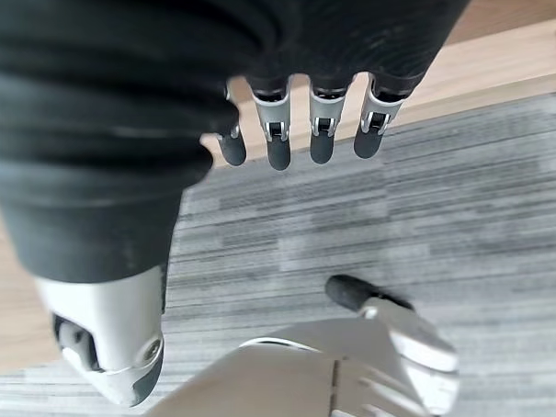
- camera-to-point (332, 208) distance: 0.606 m
- camera-to-point (322, 349) distance: 0.162 m
- camera-to-point (44, 34) distance: 0.036 m
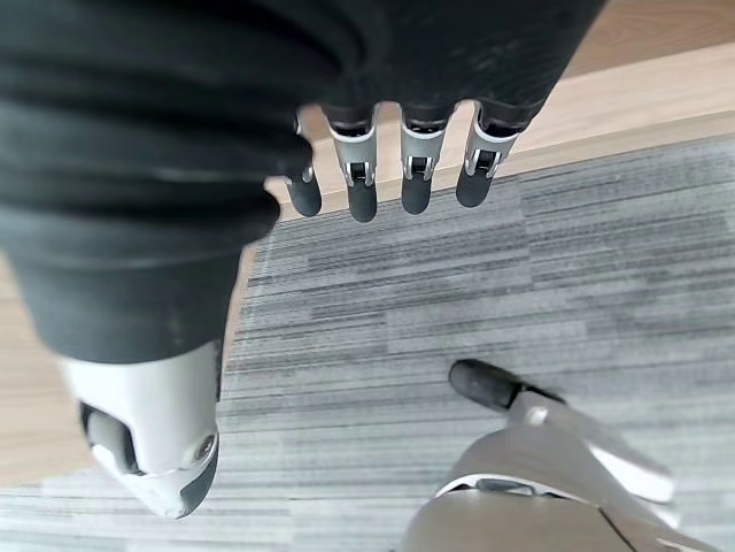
- camera-to-point (232, 255) distance: 0.062 m
- camera-to-point (289, 253) distance: 0.666 m
- camera-to-point (420, 485) distance: 0.547 m
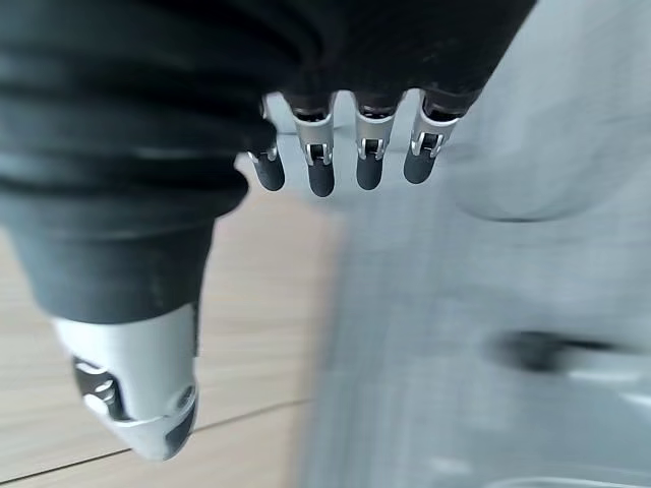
- camera-to-point (223, 96) distance: 0.051 m
- camera-to-point (108, 322) distance: 0.060 m
- camera-to-point (454, 49) distance: 0.065 m
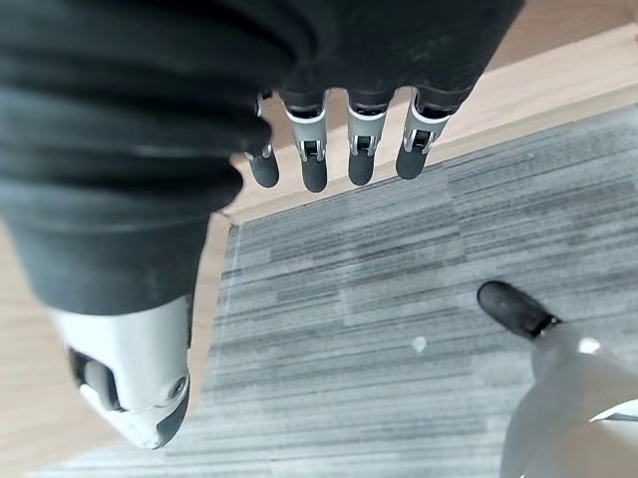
- camera-to-point (582, 445) distance: 0.184 m
- camera-to-point (493, 350) distance: 0.506 m
- camera-to-point (568, 294) distance: 0.484 m
